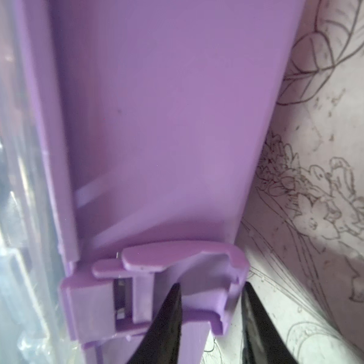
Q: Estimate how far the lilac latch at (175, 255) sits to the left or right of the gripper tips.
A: It comes to 0.014 m to the left.
